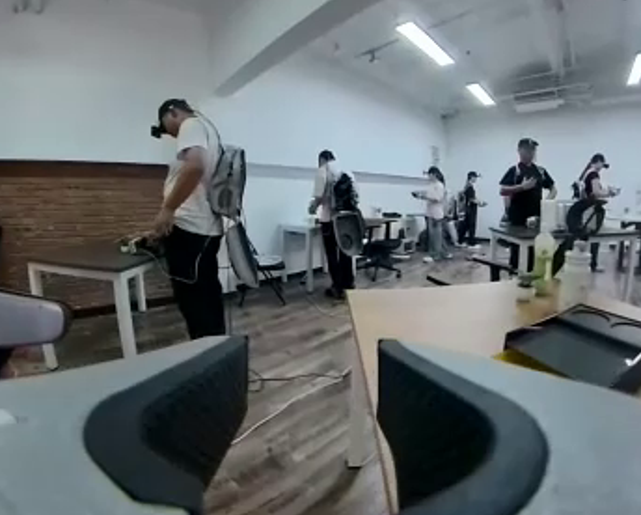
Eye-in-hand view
The depth of the spot at column 552, row 135 is 4.12 m.
The depth of the spot at column 101, row 325 is 2.12 m.
The depth of the spot at column 86, row 15 is 1.50 m.
The depth of the spot at column 185, row 222 is 1.43 m.
The depth of the spot at column 321, row 17 is 1.31 m.
